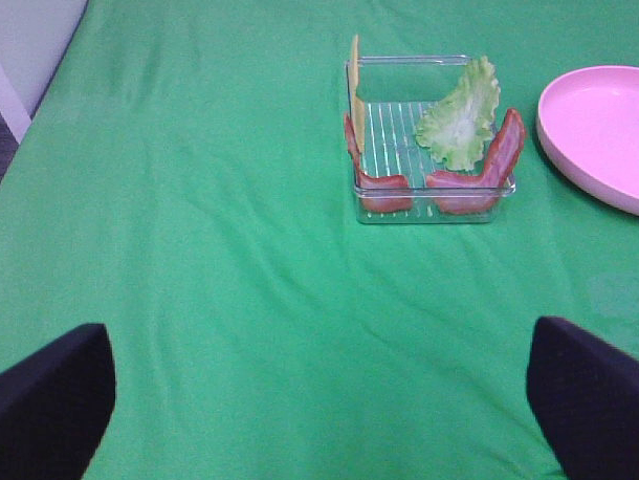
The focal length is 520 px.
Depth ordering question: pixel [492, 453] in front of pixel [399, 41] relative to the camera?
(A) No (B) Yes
(B) Yes
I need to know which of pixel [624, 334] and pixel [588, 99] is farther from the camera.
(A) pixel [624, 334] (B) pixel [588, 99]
(B) pixel [588, 99]
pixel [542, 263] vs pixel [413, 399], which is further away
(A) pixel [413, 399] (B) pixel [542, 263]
(B) pixel [542, 263]
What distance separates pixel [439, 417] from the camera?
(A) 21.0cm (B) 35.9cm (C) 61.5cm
(B) 35.9cm
